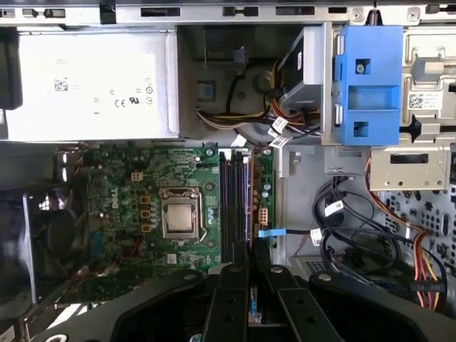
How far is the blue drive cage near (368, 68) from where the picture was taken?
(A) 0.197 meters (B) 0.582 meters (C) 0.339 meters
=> A
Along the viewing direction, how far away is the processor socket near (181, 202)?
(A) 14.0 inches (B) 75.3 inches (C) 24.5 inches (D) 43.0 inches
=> A
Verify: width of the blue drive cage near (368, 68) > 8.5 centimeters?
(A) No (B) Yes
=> A
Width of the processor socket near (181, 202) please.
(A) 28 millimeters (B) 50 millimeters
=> B
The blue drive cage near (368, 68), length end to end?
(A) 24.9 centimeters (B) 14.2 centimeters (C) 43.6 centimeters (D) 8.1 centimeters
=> D
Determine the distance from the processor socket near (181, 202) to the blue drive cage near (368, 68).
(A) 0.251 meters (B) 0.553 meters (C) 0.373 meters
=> A
